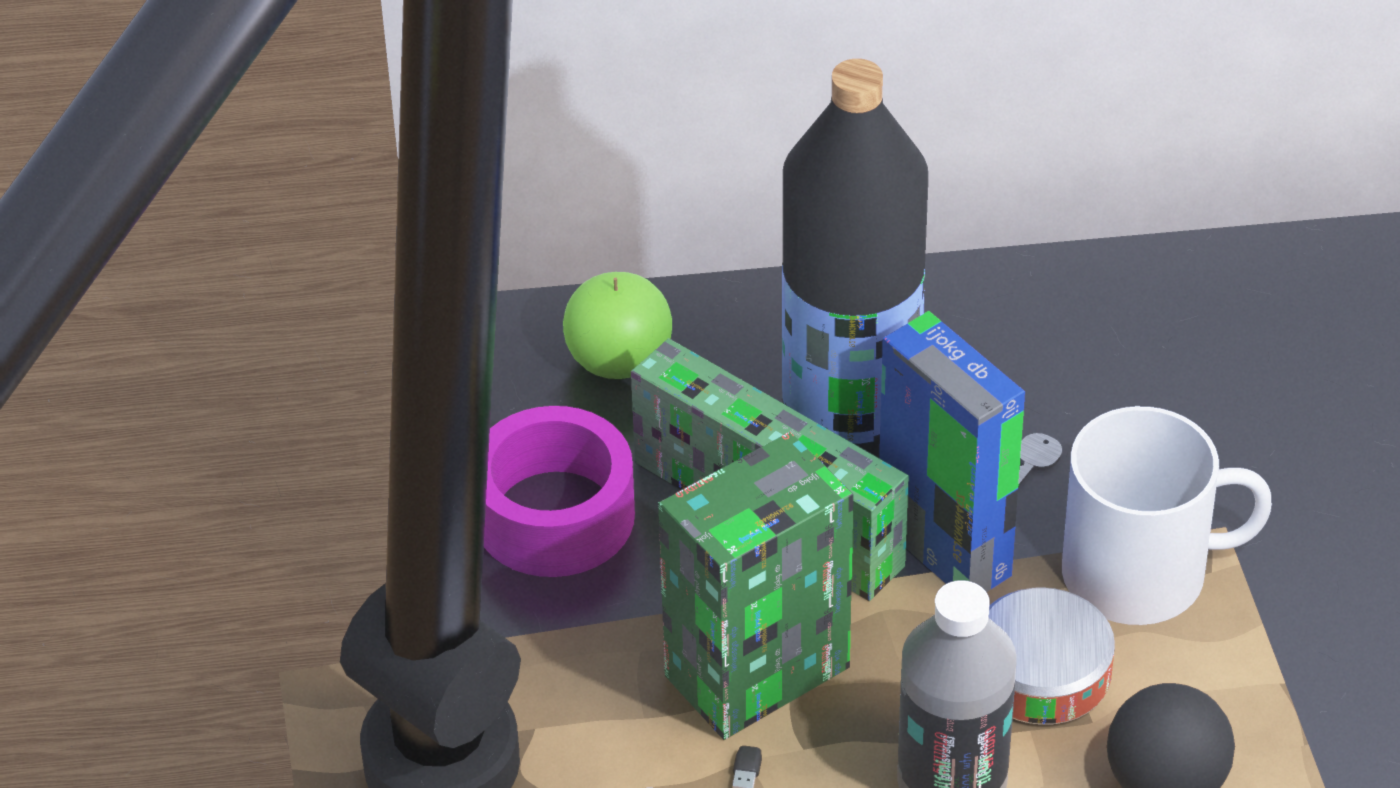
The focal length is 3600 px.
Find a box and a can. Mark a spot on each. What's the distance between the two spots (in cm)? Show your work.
Box: at (952, 450), depth ≈ 215.2 cm
Can: at (1055, 653), depth ≈ 215.8 cm
Gap across the image ≈ 13.7 cm
Depth gap = 215.8 - 215.2 = 0.6 cm
Distance = sqrt(gap across the image^2 + depth gap^2) = sqrt(13.7^2 + 0.6^2) = 13.7 cm
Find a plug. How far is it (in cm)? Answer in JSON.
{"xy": [746, 766], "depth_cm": 213.8}
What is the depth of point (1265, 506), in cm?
220.1
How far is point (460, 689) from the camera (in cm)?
204.2
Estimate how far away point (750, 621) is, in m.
2.098
